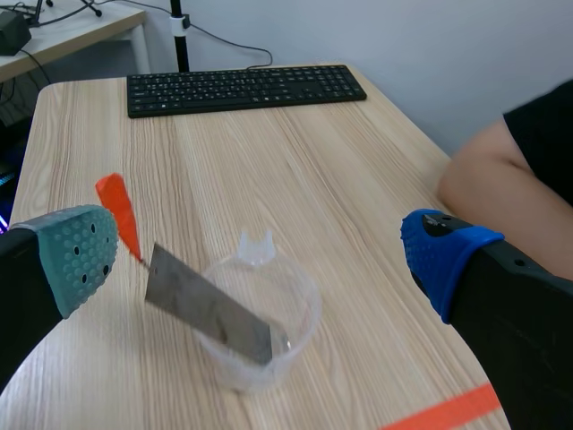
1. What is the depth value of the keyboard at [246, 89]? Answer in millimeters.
Its depth is about 618 millimeters.
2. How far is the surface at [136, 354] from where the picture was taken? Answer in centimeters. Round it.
About 31 centimeters from the camera.
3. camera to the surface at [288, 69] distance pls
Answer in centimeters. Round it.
The depth is 68 centimeters.
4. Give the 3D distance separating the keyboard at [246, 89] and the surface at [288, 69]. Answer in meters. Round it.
approx 0.11 meters
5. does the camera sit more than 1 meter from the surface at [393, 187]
no
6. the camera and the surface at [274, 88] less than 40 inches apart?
yes
